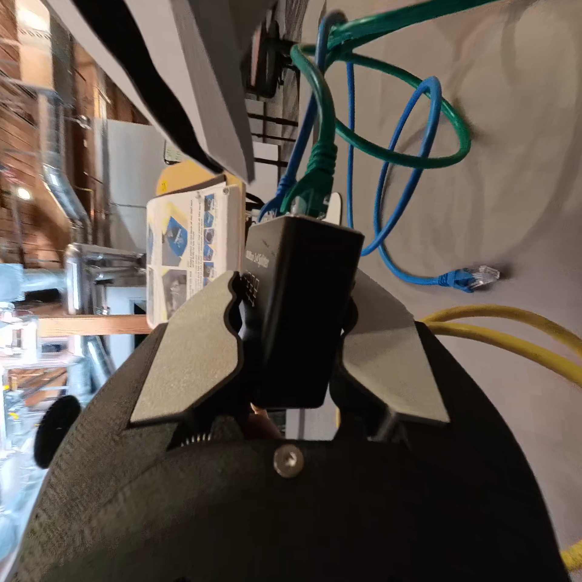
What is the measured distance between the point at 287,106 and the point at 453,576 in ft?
17.231

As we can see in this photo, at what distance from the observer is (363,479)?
0.152 ft

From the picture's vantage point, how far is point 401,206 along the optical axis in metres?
0.189

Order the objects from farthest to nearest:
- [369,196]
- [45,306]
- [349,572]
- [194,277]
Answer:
[45,306] → [194,277] → [369,196] → [349,572]

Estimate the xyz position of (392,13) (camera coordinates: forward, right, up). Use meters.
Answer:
(0.109, 0.045, 0.124)

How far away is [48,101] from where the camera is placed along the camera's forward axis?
250.5 cm

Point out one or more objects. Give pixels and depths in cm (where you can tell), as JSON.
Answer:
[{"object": "yellow cord", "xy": [503, 337]}, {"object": "grey table", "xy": [504, 157], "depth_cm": 15.1}]

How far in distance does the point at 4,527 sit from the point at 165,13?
403.7 cm

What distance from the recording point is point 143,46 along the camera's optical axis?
87mm

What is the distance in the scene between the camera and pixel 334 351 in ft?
0.270

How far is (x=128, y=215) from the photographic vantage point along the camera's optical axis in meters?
4.186

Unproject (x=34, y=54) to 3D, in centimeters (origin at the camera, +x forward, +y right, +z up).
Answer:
(239.1, -251.5, 231.6)

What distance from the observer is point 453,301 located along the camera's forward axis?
0.608 feet

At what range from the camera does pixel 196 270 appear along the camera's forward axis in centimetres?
44.7

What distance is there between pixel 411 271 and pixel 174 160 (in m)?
1.563

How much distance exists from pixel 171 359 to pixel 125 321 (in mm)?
3027

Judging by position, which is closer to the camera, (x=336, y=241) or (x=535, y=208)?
(x=336, y=241)

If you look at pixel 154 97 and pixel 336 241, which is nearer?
pixel 336 241
